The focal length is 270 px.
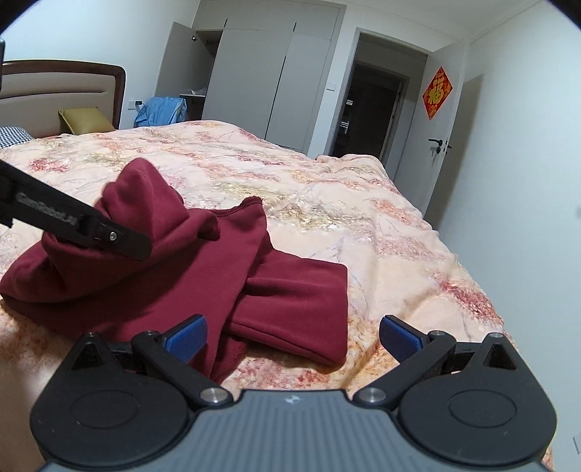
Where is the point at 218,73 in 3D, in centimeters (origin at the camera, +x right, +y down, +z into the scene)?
(-86.1, -204.3, 250.9)

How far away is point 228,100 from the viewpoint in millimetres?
2622

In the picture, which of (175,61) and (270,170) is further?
(175,61)

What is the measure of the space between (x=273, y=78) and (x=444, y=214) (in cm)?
222.8

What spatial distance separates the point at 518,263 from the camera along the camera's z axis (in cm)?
116.7

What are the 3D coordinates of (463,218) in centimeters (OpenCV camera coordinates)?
(139.6, -27.7, 189.1)

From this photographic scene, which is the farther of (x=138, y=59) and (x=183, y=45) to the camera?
(x=183, y=45)

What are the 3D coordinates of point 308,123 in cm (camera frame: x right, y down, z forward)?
(16.1, -136.0, 263.1)

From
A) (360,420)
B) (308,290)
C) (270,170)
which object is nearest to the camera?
(360,420)

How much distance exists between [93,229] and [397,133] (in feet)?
13.84

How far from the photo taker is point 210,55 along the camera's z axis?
113.73 inches

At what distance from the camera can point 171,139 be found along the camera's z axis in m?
1.21

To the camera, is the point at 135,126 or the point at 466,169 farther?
the point at 135,126

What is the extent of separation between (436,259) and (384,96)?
4.26 meters

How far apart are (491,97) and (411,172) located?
1.13 m

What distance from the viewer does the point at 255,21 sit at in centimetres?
219.7

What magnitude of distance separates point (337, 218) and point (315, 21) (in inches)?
115.33

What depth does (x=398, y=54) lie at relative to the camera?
2.53 meters

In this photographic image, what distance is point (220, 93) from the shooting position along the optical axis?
260.3cm

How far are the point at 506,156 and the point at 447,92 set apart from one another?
78.8cm

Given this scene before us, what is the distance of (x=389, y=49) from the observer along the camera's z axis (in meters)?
2.40

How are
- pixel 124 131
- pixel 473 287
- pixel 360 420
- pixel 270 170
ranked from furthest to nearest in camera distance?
pixel 124 131, pixel 270 170, pixel 473 287, pixel 360 420

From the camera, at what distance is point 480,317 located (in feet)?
0.97
